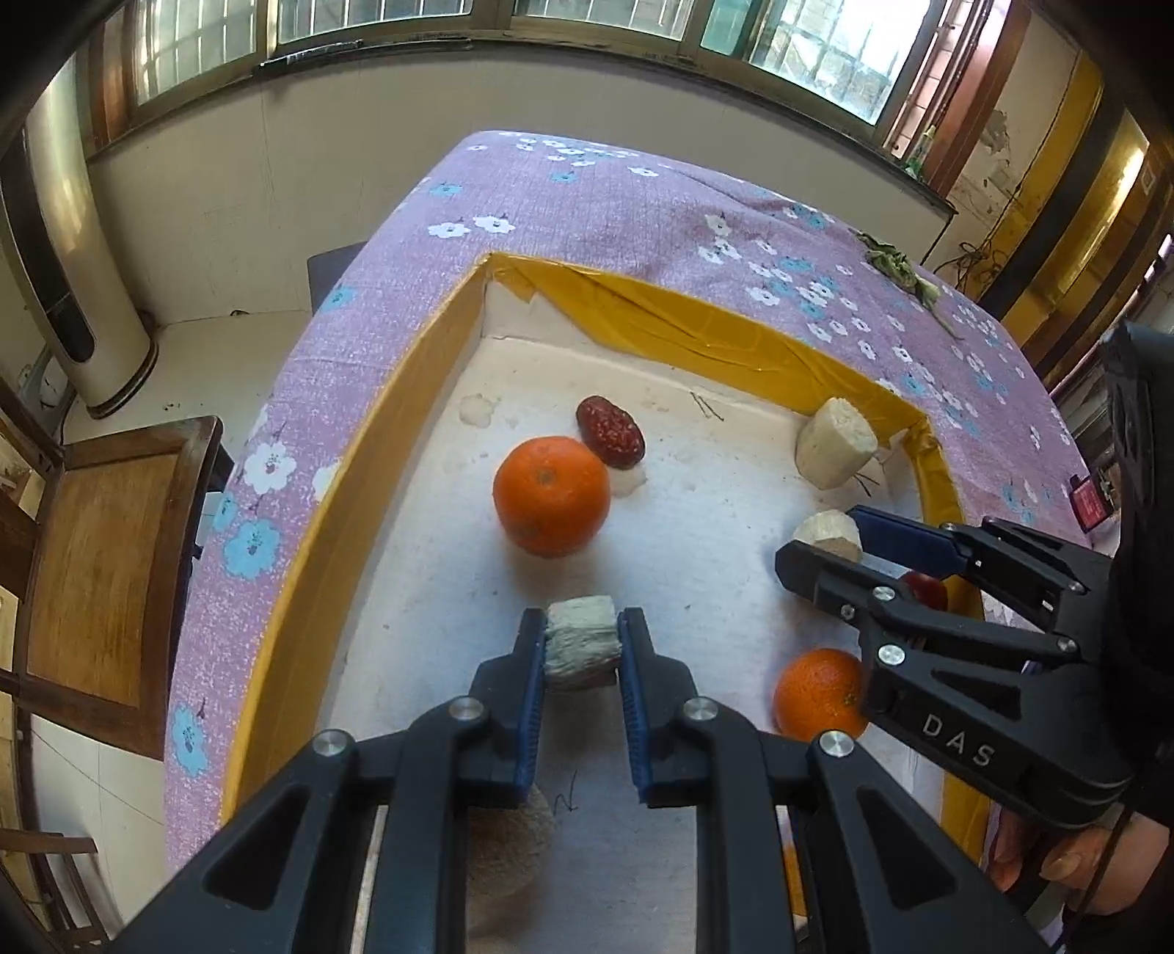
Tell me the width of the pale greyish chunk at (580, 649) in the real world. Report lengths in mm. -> 18 millimeters
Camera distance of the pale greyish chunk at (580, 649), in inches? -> 4.1 inches
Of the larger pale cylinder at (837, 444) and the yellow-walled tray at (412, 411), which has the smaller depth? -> the yellow-walled tray
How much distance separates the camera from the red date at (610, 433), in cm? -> 15.8 centimeters
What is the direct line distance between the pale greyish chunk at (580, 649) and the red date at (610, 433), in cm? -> 8.1 centimeters
